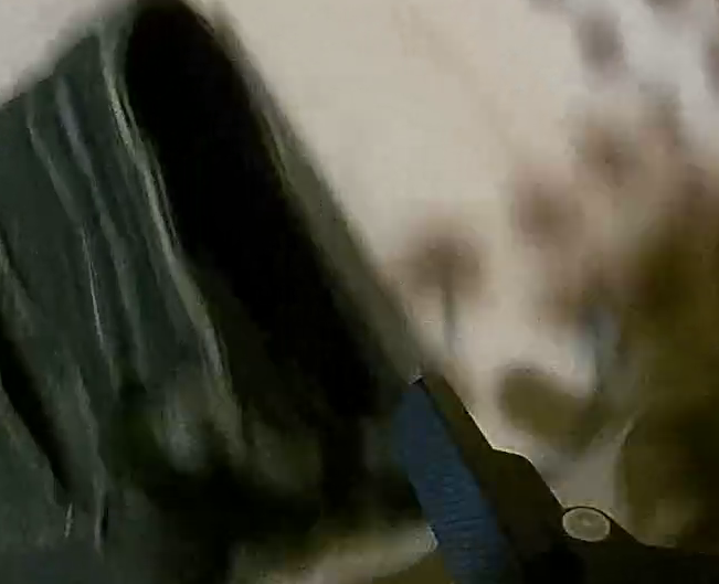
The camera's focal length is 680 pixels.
If you measured from the camera, would the spot at column 580, row 564 or the spot at column 190, row 6 be closer?
=> spot at column 580, row 564
If you measured from the camera, would the spot at column 493, row 495 or the spot at column 209, row 62 be closer?
=> spot at column 493, row 495
If you measured from the camera, would the spot at column 244, row 110 or the spot at column 631, row 558 be closer?
=> spot at column 631, row 558
How far is the spot at column 580, row 564 to the spot at column 209, row 62 (cm)?
=> 16.0
how far is it the spot at column 631, row 558 to the spot at column 221, row 131
Measure in cm.
=> 15.1
